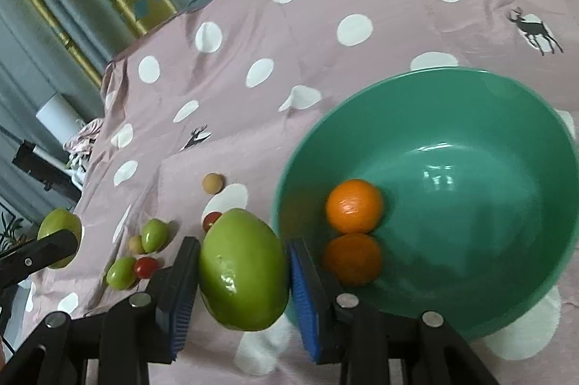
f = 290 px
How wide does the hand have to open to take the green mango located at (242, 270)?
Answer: I'd put it at 0.034 meters.
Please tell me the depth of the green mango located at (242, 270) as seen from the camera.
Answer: Approximately 0.097 meters.
